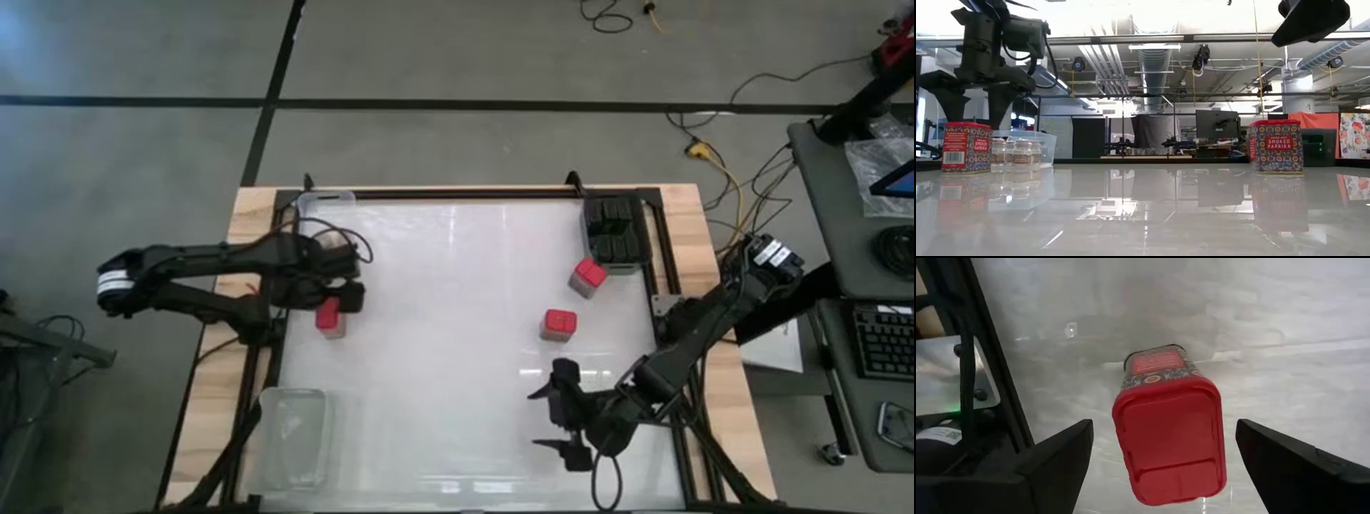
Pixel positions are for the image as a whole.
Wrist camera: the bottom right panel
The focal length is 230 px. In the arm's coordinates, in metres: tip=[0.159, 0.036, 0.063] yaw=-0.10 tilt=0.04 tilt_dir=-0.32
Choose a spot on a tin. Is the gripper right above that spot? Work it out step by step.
Tin: at (1169, 431)
Where the gripper would land: (1166, 428)
Offset right in the image ≈ 0.001 m
Offset up in the image ≈ 0.000 m
Image right, in the arm's axes = (cos(yaw), sin(yaw)) = (cos(-0.10), sin(-0.10)) = (0.995, -0.100)
Image up, in the arm's axes = (-sin(yaw), cos(yaw)) = (0.100, 0.995)
Move = offset right × image right + offset up × image up = 0.001 × (0.995, -0.100) + 0.000 × (0.100, 0.995) = (0.001, 0.000) m
New position = tip + move = (0.159, 0.036) + (0.001, 0.000) = (0.160, 0.036) m
Distance to move = √(0.001² + 0.000²) = 0.001 m
Lined up (within 0.02 m)? 0.001 < 0.02, so yes
